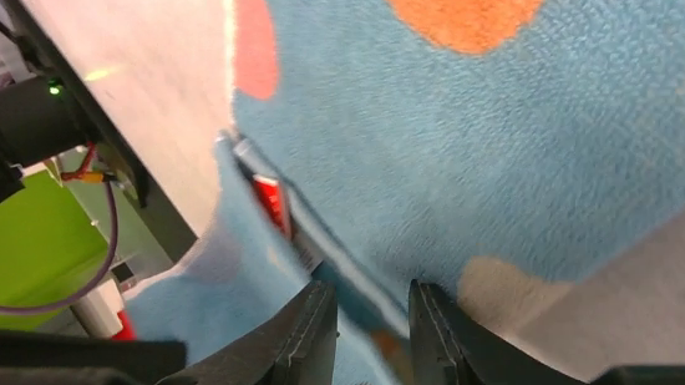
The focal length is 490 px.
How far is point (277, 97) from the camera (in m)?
0.15
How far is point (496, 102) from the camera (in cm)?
9.9
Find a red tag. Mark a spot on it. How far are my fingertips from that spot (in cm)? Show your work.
Where the fingertips would meet: pixel (363, 285), depth ≈ 14.9 cm
Red tag: pixel (269, 191), depth ≈ 18.0 cm
Ahead = object depth - fingertip depth = 18.0 - 14.9 = 3.1 cm
Right of the fingertips ≈ -3.5 cm
Down from the fingertips ≈ -3.1 cm
Total distance = √(ahead² + right² + down²) = √(3.1² + (-3.5)² + (-3.1)²) = 5.6 cm
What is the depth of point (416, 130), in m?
0.12
